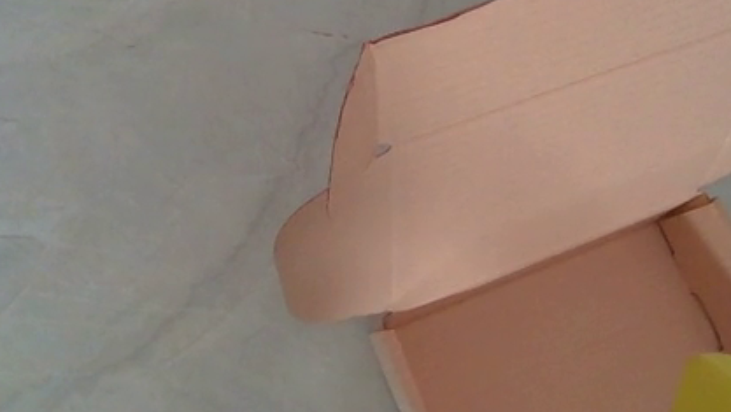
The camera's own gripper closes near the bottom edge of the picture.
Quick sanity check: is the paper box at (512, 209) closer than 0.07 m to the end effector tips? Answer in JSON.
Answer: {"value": false}
